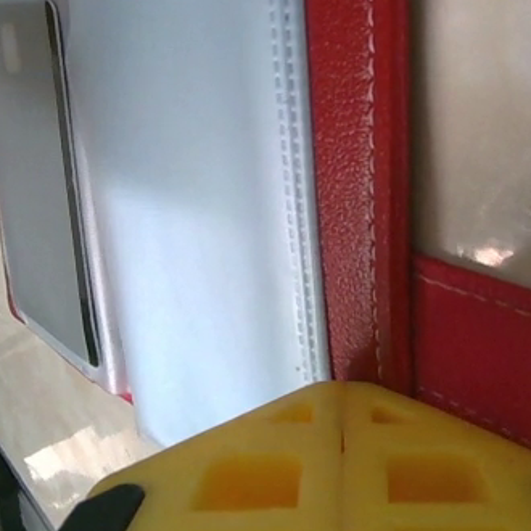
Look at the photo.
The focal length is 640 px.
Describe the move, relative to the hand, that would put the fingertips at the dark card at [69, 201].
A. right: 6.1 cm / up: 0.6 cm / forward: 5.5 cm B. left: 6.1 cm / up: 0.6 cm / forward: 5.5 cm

B. left: 6.1 cm / up: 0.6 cm / forward: 5.5 cm

